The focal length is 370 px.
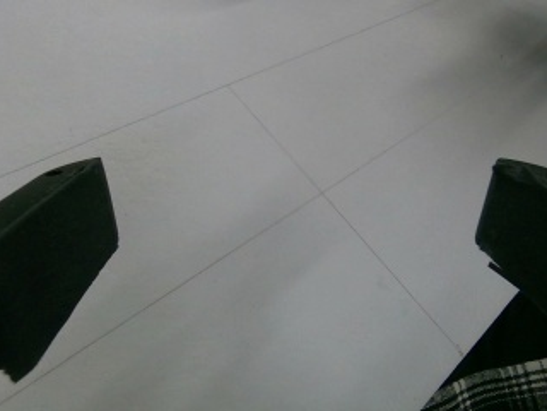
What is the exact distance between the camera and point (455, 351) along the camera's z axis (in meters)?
0.184

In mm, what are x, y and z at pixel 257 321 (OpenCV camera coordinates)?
(-8, 53, 170)

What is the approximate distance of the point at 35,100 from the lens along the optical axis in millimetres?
200

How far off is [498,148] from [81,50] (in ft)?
0.926

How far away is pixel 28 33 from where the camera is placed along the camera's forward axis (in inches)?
8.70

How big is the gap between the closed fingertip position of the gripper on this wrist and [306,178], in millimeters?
107

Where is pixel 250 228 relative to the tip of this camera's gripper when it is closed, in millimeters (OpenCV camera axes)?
(-16, 16, 83)

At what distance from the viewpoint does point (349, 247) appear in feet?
0.651

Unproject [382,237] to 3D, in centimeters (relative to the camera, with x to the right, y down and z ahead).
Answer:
(6.0, 1.8, 20.5)

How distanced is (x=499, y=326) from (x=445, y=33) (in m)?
0.242

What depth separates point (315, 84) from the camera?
252mm

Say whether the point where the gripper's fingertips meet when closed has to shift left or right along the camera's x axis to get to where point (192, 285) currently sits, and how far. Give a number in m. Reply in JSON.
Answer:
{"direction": "left", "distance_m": 0.041}

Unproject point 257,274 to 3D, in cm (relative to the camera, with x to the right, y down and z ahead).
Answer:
(-0.8, 3.4, 18.0)

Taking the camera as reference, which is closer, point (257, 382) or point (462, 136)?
point (257, 382)

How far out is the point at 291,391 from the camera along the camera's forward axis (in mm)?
159

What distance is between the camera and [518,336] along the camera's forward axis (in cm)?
19.1

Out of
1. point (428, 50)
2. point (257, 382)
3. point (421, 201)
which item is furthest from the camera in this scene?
point (428, 50)

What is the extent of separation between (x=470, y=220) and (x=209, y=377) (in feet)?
0.571

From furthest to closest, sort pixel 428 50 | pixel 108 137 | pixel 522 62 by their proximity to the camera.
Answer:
pixel 522 62 → pixel 428 50 → pixel 108 137

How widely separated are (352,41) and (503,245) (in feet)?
0.781

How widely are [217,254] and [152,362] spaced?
55mm

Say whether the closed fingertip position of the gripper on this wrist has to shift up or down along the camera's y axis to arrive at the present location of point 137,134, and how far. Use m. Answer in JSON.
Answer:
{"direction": "up", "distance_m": 0.035}

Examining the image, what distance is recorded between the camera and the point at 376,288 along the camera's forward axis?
0.625 feet

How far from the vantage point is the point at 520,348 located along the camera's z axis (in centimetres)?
18.8

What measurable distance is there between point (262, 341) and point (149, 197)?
89 millimetres

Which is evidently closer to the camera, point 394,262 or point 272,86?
point 394,262

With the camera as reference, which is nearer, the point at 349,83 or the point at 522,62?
the point at 349,83
